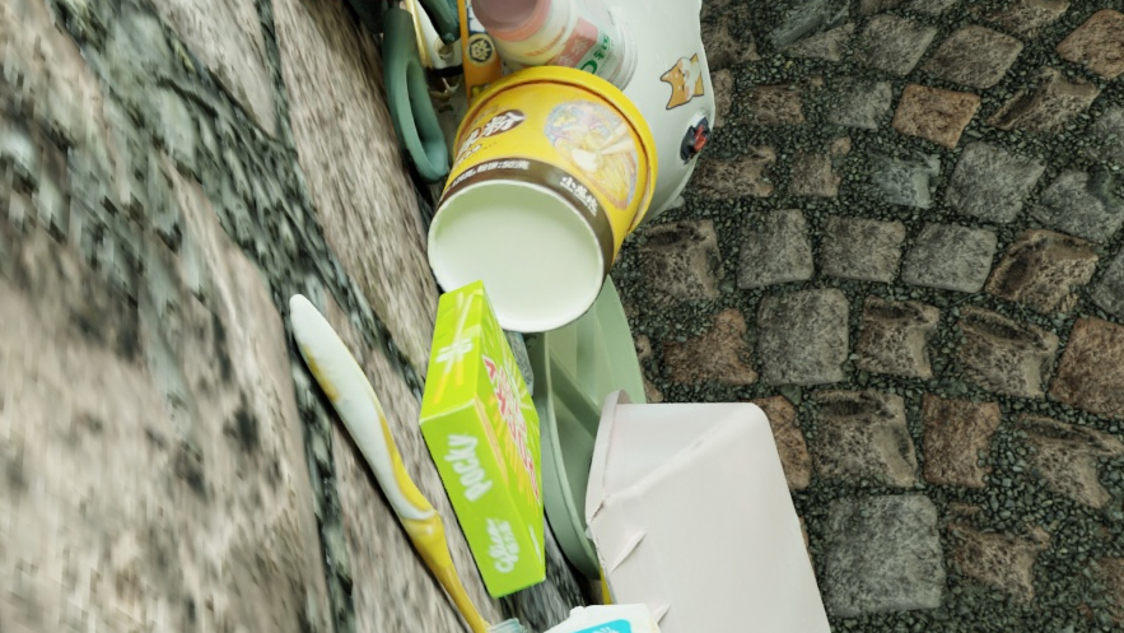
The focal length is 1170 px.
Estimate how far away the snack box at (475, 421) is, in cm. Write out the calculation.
Edge pixels: (439, 308), (545, 578)
Real span ≈ 13.2 cm
Span in pixels = √((545 − 439)² + (578 − 308)²) = 290 px
Distance = focal length × real span ÷ span in pixels = 1170 × 13.2 ÷ 290 = 53.3 cm
